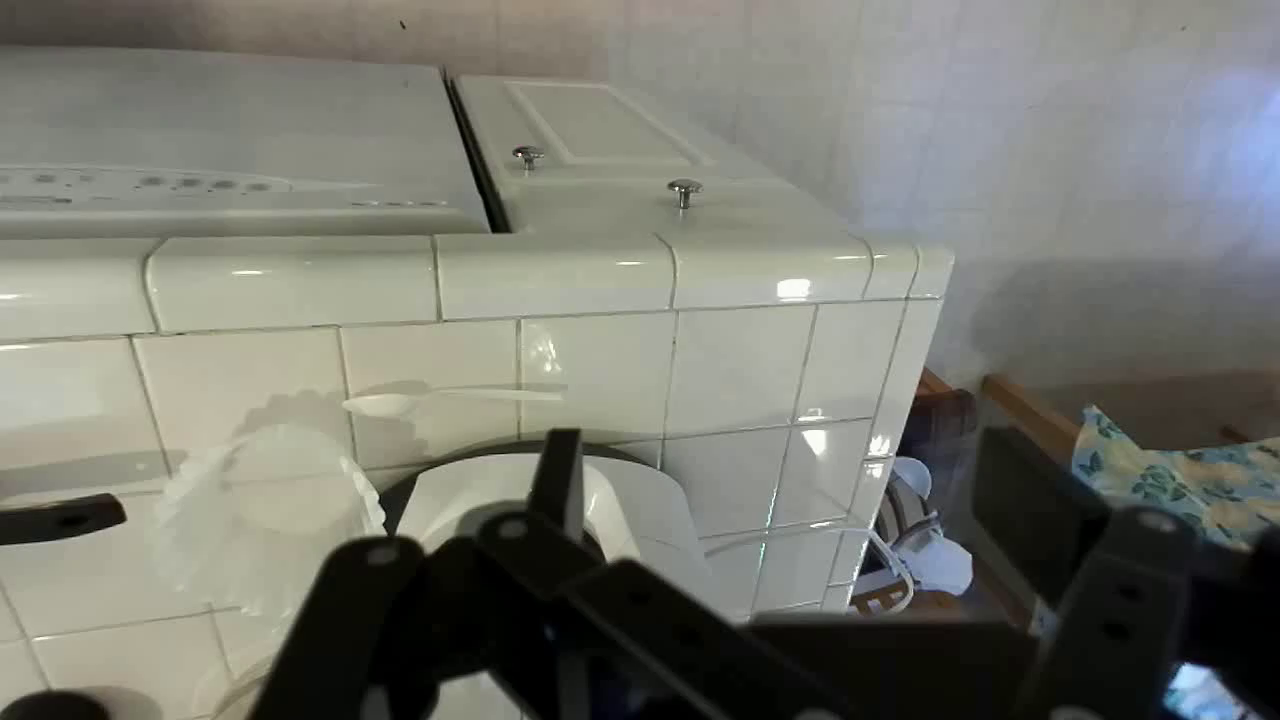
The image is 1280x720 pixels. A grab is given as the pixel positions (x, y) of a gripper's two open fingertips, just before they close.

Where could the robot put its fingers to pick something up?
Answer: [[145, 549], [232, 496]]

